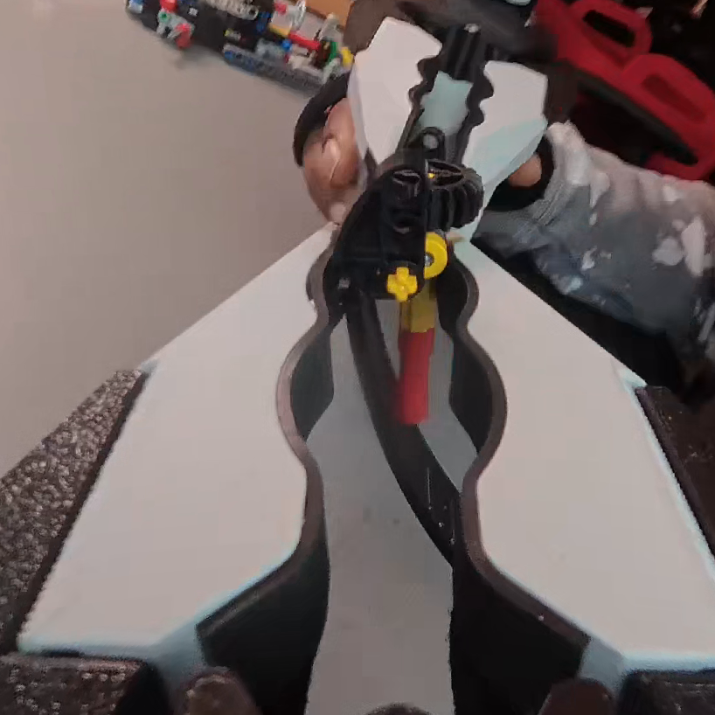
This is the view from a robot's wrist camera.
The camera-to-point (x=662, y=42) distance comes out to 421.4 cm.
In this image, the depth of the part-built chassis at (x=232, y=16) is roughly 49.6 cm.
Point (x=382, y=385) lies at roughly 21.4 cm from the camera.
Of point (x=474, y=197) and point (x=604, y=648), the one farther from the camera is point (x=474, y=197).
